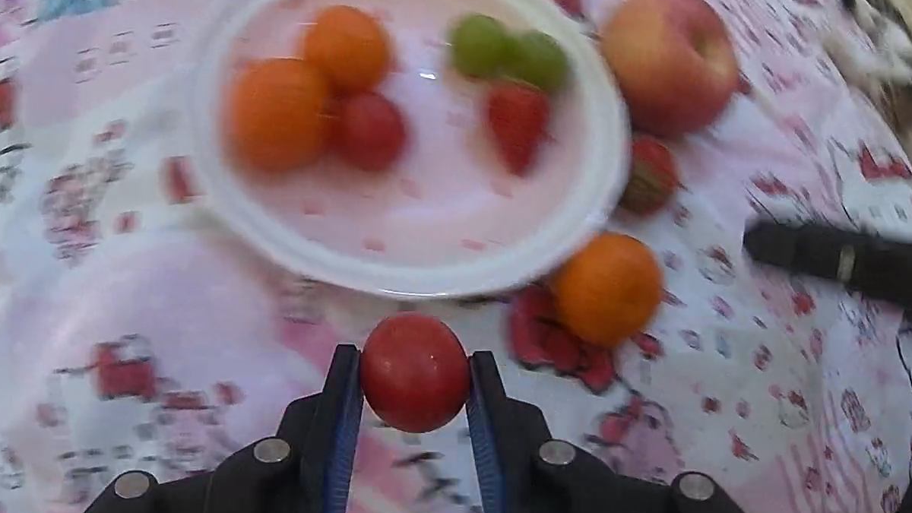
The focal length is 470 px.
### Moving at the same steady speed straight from the camera, which could the gripper reach first, the small red tomato at [415, 365] or the strawberry at [516, 112]?
the small red tomato

### In a top-to-bottom list of what's in the photo, would the strawberry at [516, 112] be placed after the small red tomato at [415, 365]?
no

